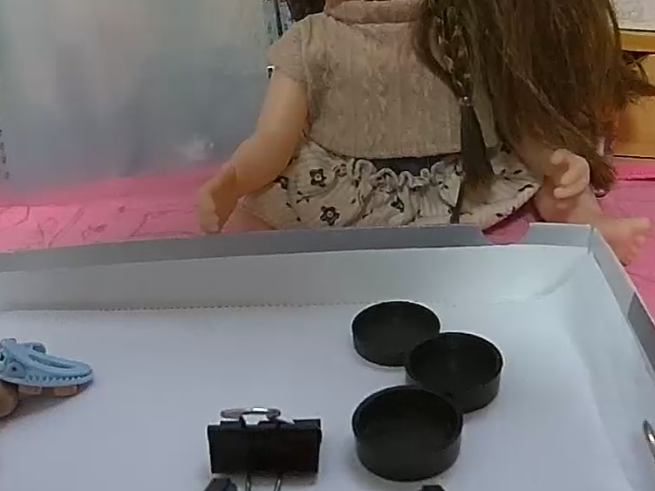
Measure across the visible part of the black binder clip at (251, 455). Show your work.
True size ≈ 3.4 cm
Endpoints: (209, 457), (319, 452)
Size in the image = √((319 − 209)² + (457 − 452)²) = 110 px
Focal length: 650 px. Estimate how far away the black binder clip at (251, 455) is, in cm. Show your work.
Depth = focal length × true size / size in the image = 650 × 3.4 / 110 = 20.1 cm
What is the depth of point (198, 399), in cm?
23.0
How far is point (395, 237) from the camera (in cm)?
26.1
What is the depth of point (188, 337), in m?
0.262
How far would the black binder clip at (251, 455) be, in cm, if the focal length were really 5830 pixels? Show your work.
Depth = focal length × true size / size in the image = 5830 × 3.4 / 110 = 180.2 cm
